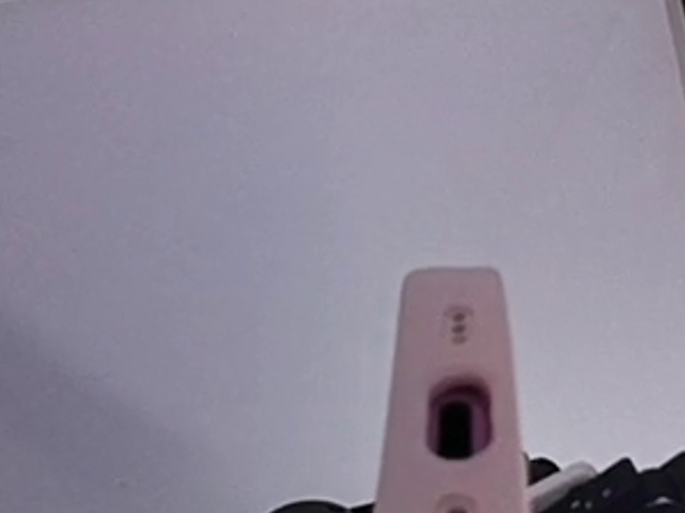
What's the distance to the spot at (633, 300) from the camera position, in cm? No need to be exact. 88 centimeters
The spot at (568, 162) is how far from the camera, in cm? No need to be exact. 88 centimeters
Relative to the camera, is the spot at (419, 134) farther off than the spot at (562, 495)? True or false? true
